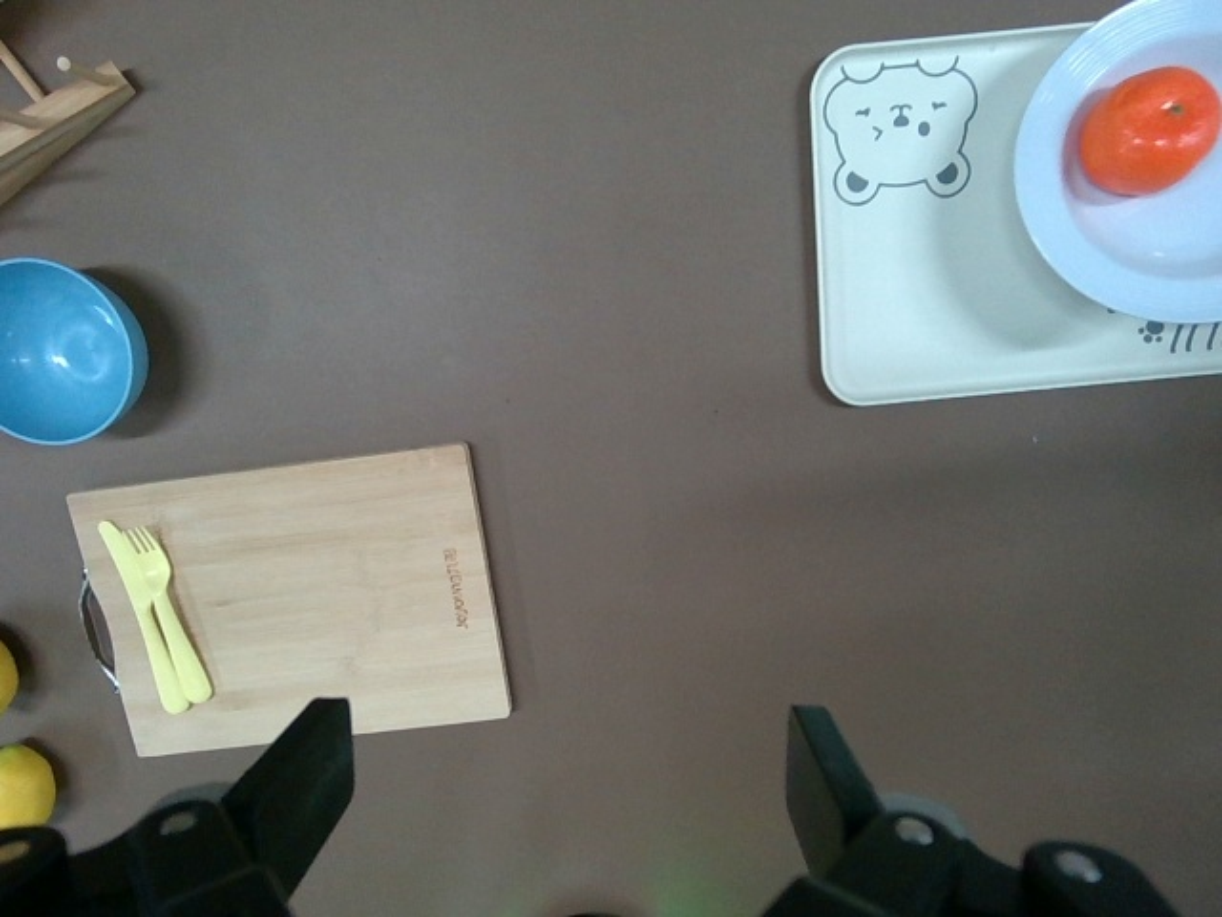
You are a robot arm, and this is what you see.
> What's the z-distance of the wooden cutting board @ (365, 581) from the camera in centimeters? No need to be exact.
61 centimetres
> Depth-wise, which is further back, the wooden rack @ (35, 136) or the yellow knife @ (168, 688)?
the yellow knife
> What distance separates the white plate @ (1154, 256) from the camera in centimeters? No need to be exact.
57 centimetres
